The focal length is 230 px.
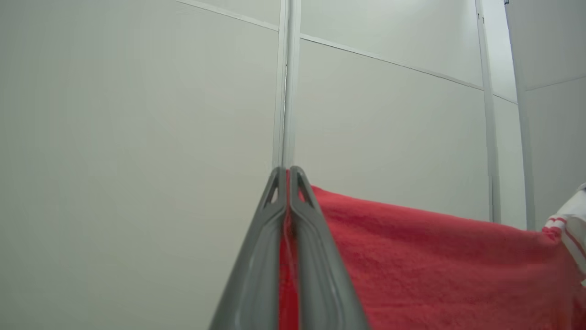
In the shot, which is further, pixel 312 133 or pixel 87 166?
pixel 312 133

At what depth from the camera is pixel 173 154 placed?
1.627ft

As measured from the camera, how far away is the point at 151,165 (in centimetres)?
48.0

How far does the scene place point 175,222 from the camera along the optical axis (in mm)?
482

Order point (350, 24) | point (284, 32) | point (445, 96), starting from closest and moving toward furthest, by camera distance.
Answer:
point (284, 32) < point (350, 24) < point (445, 96)

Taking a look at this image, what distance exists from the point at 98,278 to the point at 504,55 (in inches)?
60.04

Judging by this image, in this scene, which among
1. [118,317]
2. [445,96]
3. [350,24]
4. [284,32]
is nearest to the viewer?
[118,317]

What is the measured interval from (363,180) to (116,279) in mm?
623

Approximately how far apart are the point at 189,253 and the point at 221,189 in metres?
0.152

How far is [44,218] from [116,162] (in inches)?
6.52

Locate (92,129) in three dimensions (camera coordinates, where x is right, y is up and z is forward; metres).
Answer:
(-0.414, 0.059, 0.450)

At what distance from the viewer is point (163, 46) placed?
507 mm

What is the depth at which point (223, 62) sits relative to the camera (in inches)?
21.58

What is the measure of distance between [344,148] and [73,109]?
634 mm

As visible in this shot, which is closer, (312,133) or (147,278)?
(147,278)

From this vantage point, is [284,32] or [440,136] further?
[440,136]

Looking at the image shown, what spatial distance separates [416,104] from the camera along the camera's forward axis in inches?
28.89

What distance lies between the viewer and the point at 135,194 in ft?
1.524

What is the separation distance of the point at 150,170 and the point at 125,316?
30.2 centimetres

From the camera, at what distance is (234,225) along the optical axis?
0.520 m

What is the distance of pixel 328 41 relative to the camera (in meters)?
0.655

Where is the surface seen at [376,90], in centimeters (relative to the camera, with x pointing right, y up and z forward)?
(26.4, 21.1, 69.2)

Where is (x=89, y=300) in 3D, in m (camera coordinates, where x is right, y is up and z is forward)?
(-0.400, -0.283, 0.416)
